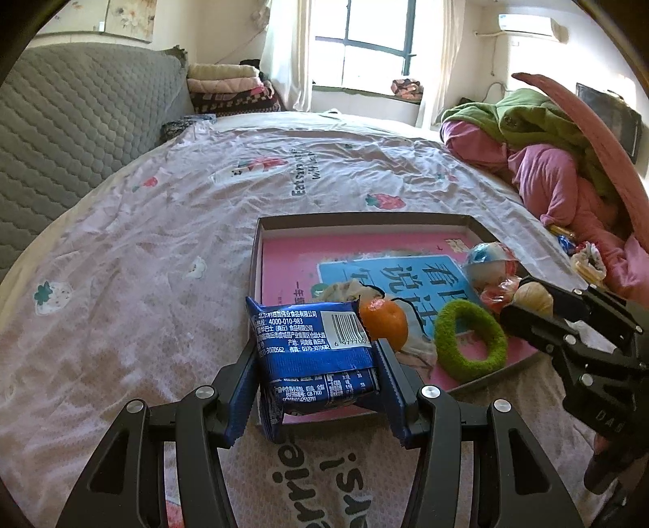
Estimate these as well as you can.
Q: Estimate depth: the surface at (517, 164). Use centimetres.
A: Looks like 55.5 centimetres.
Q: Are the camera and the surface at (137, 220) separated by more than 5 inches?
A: yep
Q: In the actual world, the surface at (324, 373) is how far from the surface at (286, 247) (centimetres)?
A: It comes to 20.2 centimetres.
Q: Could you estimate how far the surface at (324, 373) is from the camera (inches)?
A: 3.8 inches.
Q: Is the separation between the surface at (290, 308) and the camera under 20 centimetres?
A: yep
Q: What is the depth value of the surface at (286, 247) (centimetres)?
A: I'd say 28.0 centimetres.
